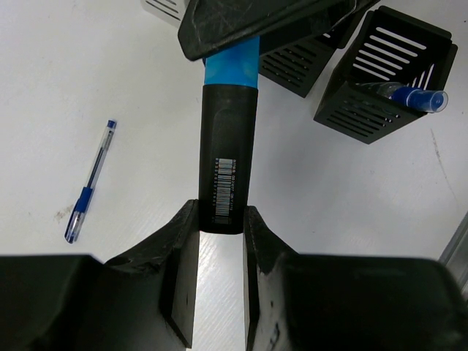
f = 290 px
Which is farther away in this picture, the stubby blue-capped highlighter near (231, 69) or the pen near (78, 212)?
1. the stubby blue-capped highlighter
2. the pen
2
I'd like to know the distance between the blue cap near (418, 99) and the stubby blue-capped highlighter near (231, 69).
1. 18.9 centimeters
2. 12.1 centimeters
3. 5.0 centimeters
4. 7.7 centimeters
1
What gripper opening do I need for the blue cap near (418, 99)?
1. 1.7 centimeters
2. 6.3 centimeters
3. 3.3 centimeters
1
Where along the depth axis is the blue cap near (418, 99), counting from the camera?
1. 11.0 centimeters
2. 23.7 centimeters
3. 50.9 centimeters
2
